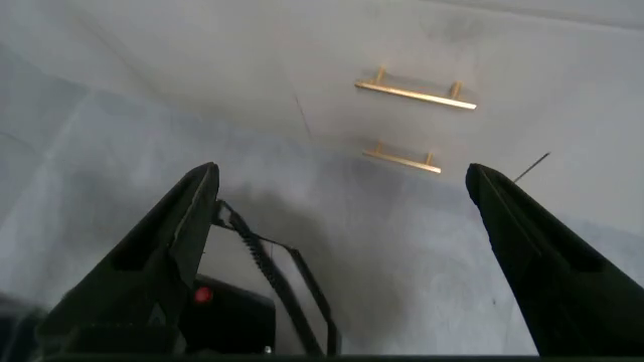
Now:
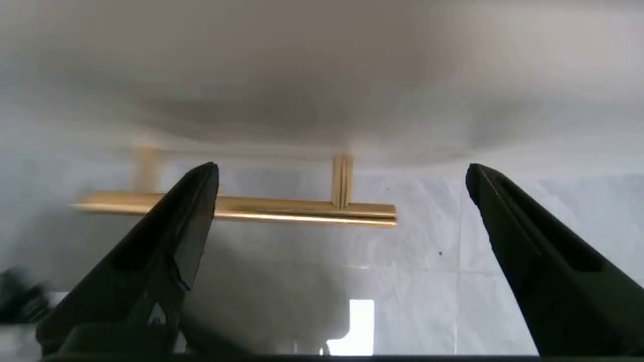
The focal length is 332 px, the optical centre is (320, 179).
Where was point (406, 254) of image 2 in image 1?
[466, 288]
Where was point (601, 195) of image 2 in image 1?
out of view
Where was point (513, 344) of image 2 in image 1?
out of view
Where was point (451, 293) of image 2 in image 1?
[501, 334]
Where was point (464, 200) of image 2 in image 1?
hidden
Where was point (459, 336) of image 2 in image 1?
out of view
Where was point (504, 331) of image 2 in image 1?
out of view
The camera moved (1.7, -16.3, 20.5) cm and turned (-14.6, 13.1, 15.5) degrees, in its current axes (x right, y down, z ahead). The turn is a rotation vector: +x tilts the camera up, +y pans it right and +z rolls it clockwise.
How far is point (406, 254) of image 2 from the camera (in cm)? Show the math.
In image 1: (466, 288)
Lens distortion: small
Corrected for the turn = (466, 288) rotated by (14.6, -13.1, -15.5) degrees = (390, 168)
Disparity in y = 168 − 254 = -86 px
Pixels from centre = 168 − 179 = -11 px
Depth = (focal length × move down − pixels from centre × move ahead) ÷ disparity = (332 × (-16.3) − (-11) × 20.5) ÷ (-86) = (-5411.6 − (-225.5)) ÷ (-86) = -5186.1 ÷ (-86) = 60.3 cm
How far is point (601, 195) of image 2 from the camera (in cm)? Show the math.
In image 1: out of view, so can't triangulate
Estimated depth ≈ 60.8 cm
